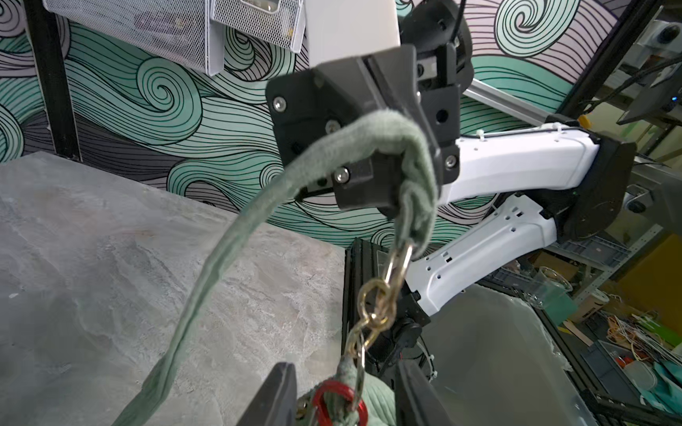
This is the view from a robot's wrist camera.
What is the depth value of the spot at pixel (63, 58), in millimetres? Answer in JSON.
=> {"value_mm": 578}
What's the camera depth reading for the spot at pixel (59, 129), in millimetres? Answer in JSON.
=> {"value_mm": 623}
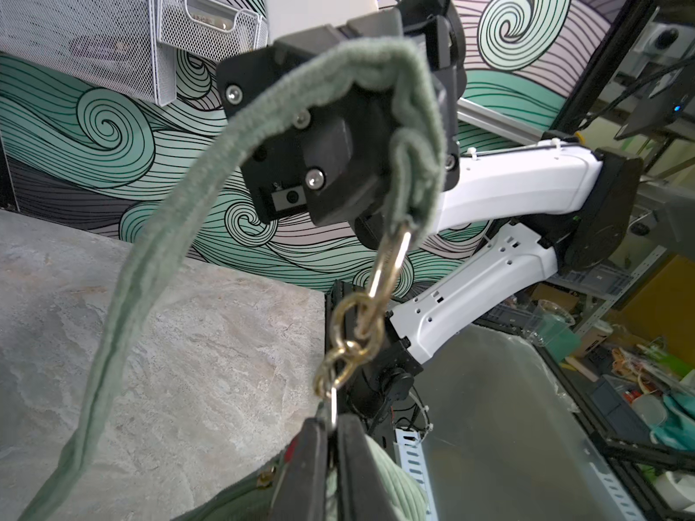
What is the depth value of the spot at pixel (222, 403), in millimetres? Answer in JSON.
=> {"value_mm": 387}
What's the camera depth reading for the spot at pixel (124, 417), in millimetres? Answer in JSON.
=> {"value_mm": 334}
